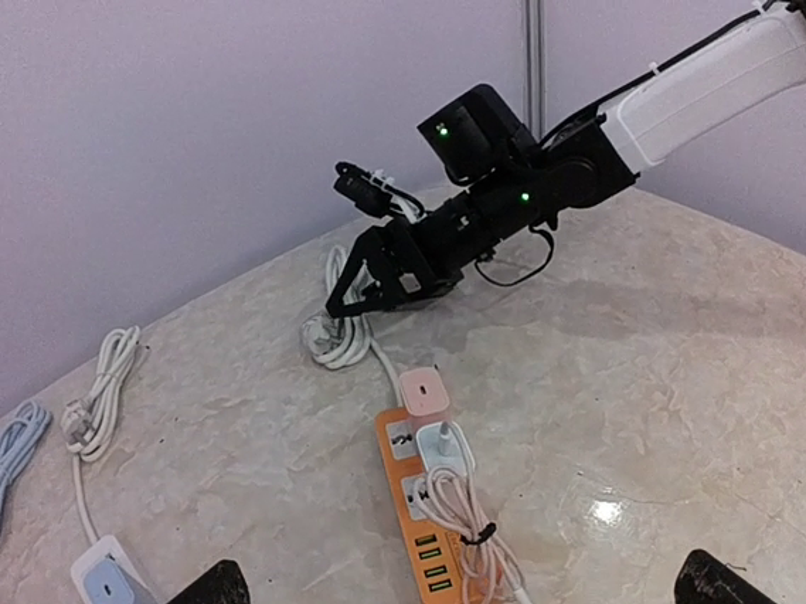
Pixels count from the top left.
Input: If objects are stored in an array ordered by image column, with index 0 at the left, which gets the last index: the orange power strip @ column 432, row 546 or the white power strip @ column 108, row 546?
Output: The orange power strip
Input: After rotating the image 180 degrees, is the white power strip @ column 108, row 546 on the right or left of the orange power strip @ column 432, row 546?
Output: Right
